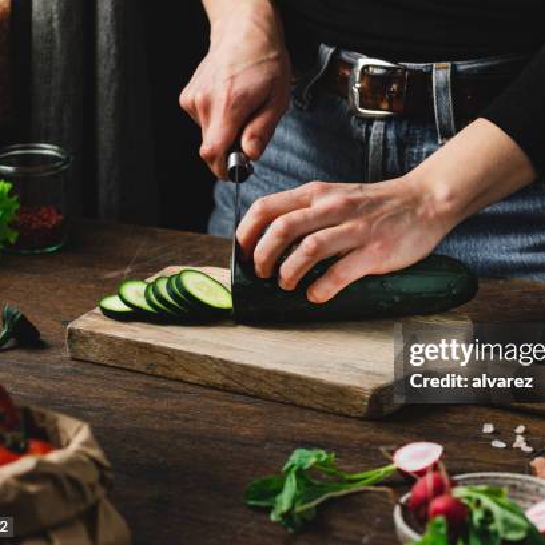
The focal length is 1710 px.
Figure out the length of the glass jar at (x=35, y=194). It comes to about 0.10 metres.
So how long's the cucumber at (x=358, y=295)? It's 0.19 metres long.
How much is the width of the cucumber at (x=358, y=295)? 0.05 metres, roughly.
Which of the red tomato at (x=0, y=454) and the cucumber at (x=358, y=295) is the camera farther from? I think the cucumber.
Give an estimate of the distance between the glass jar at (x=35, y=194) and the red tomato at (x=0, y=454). Around 0.55 metres, point to point.
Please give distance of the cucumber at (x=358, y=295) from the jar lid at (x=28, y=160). 0.40 metres
